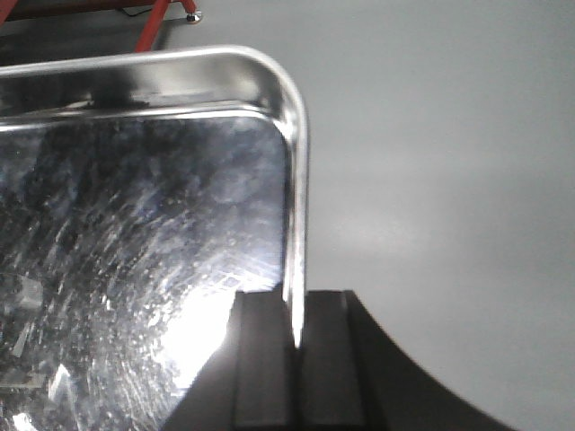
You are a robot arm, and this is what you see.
Operator: Between point (450, 20) and point (144, 331), which is at greater depth?
Robot: Point (450, 20), it's more distant.
Operator: Check if point (365, 222) is closer to camera than point (340, 311). Reply YES or NO.
Robot: NO
Operator: Can you tell how far point (217, 108) is from the camera?
Robot: I'd say 22.5 centimetres.
Operator: Estimate the real-world distance between point (62, 324) and point (217, 108).
Robot: They're about 12.8 centimetres apart.
Operator: Tell me how far into the scene point (62, 324) sits, measured from the camera.
Robot: Somewhere near 21.3 centimetres.
Operator: Depth reading at point (205, 276)?
Robot: Roughly 20.0 centimetres.
Operator: distance from point (340, 311) to point (450, 20)?
Robot: Looks like 183.5 centimetres.
Operator: how far away is point (365, 222) from point (205, 276)
Robot: That's roughly 121.5 centimetres.
